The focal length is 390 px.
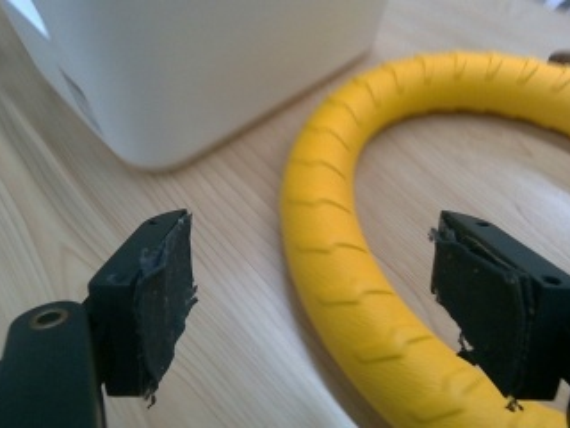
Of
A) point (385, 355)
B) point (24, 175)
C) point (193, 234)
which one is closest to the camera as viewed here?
point (385, 355)

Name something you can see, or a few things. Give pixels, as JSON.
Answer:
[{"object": "yellow ring", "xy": [348, 268]}]

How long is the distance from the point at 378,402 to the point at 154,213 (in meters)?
0.163

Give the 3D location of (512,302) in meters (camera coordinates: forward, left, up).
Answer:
(0.071, -0.041, -0.016)

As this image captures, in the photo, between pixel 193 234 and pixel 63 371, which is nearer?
pixel 63 371

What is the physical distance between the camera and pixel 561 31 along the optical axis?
37.4 centimetres

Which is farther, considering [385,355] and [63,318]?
[385,355]

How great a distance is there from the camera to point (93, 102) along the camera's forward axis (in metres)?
0.207

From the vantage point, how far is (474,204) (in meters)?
0.250

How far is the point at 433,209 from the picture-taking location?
24.6cm

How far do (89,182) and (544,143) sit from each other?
0.319 metres

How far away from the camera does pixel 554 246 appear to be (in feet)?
0.769

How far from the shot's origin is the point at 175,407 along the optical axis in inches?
6.97

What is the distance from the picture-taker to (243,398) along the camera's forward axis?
0.181 meters

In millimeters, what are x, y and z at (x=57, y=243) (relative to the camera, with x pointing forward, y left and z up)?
(223, 133, -17)

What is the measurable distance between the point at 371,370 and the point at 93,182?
0.665ft

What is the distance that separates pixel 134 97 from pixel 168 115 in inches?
0.86

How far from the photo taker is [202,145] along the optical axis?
0.250 metres
